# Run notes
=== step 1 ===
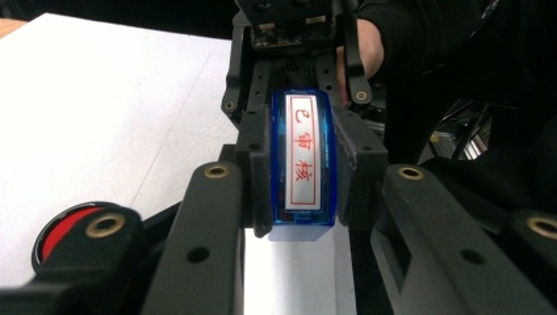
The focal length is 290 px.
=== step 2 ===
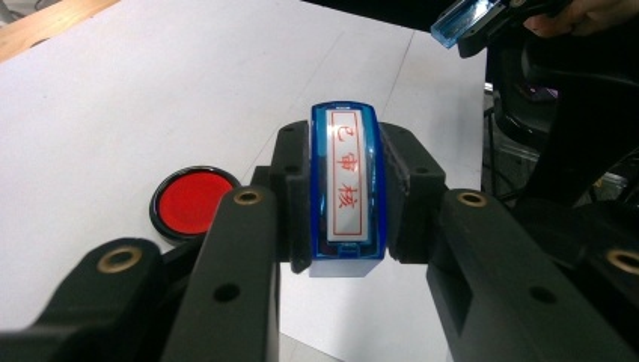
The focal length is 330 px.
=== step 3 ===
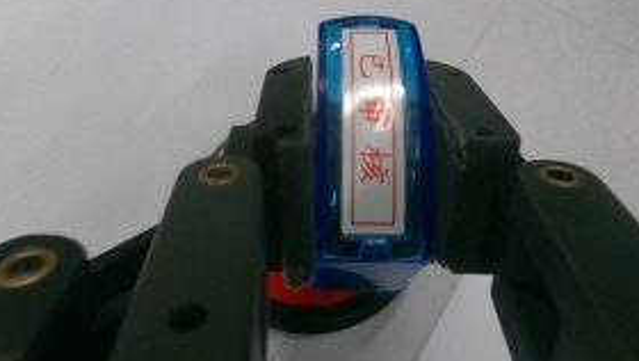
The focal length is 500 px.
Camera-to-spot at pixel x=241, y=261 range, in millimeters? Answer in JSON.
{"value_mm": 63}

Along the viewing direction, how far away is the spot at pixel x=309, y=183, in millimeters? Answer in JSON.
{"value_mm": 88}

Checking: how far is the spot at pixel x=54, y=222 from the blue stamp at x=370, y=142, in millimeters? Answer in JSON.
{"value_mm": 106}

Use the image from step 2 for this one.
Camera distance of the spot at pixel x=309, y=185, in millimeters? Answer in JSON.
{"value_mm": 90}

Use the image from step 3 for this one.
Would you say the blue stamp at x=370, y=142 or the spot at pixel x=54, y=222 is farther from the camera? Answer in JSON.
{"value": "spot at pixel x=54, y=222"}

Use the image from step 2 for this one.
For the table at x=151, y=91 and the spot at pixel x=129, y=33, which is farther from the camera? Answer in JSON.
{"value": "spot at pixel x=129, y=33"}

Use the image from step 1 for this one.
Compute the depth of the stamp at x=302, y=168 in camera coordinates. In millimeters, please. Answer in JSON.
{"value_mm": 121}

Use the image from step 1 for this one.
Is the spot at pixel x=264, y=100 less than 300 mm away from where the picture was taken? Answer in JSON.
{"value": true}

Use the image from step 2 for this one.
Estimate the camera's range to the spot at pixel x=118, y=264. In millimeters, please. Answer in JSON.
{"value_mm": 60}

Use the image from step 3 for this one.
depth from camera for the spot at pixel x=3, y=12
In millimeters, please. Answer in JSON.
{"value_mm": 177}

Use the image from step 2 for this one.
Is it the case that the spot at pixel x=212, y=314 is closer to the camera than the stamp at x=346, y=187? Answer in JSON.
{"value": true}

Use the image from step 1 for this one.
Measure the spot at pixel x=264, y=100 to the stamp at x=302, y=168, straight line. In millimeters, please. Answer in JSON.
{"value_mm": 58}

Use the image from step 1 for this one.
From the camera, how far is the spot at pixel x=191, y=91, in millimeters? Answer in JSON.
{"value_mm": 384}

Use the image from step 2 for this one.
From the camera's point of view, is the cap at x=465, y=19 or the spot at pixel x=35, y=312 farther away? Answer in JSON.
{"value": "cap at x=465, y=19"}

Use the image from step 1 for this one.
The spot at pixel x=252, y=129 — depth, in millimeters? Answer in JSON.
{"value_mm": 103}

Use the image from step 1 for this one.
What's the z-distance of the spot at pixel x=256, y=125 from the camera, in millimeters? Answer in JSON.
{"value_mm": 105}

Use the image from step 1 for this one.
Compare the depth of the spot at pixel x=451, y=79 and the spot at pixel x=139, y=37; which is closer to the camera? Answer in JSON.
{"value": "spot at pixel x=451, y=79"}

